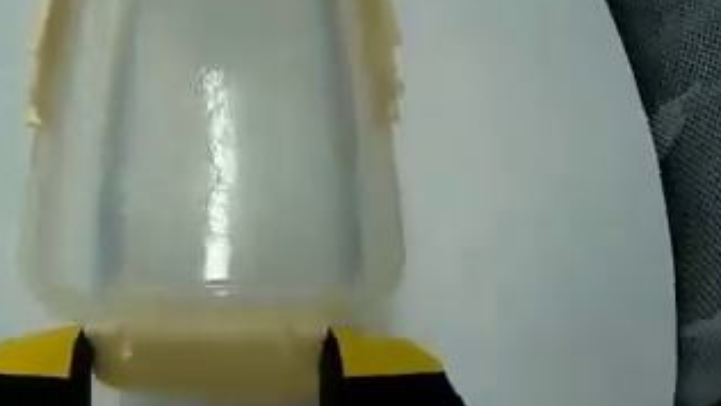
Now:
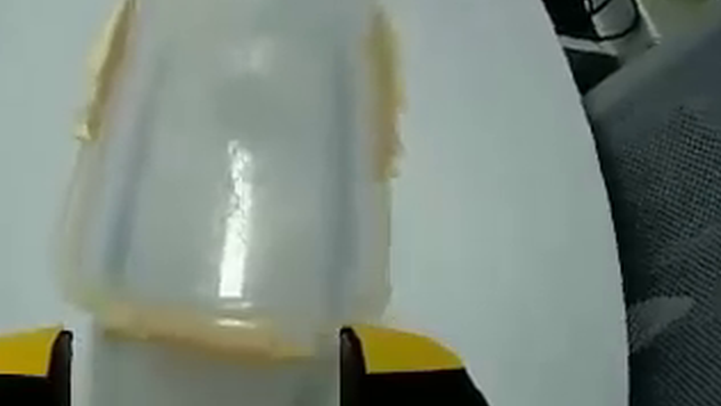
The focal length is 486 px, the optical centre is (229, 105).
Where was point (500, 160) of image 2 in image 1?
out of view
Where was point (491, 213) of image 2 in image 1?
out of view
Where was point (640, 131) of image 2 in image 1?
out of view
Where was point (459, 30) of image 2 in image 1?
out of view
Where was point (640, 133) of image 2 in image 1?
out of view
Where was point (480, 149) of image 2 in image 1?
out of view
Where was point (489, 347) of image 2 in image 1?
out of view
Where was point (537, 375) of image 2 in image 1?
out of view
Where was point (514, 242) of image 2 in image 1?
out of view
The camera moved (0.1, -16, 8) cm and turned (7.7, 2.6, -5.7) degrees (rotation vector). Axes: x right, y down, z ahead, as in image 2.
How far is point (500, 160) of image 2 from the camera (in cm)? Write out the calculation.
Same point in image 1: out of view, so can't triangulate
Estimated depth ≈ 24.3 cm
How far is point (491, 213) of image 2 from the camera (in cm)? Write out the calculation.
Same point in image 1: out of view, so can't triangulate
Estimated depth ≈ 22.6 cm
